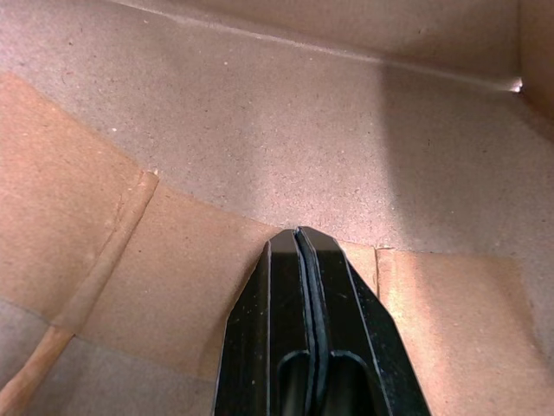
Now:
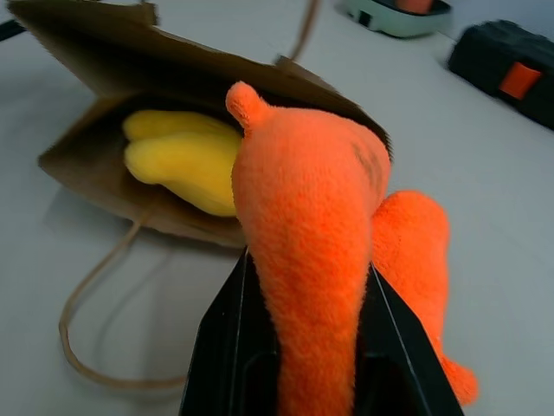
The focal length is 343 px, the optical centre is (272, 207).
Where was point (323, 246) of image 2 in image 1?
moved
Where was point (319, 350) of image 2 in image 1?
moved
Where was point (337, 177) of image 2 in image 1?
moved
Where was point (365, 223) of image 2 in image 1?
moved
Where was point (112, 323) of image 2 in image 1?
out of view
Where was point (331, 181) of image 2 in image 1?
moved
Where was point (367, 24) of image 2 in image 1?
out of view
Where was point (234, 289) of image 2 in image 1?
on the gripper
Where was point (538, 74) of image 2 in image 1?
out of view
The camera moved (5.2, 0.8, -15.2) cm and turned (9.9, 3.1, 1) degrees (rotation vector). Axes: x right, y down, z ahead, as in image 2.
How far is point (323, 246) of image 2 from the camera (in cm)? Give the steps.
In image 1: it moved, so can't triangulate
Depth by eye: about 5.6 cm
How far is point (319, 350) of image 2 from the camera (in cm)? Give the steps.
In image 1: it moved, so can't triangulate
Depth by eye: about 5.5 cm
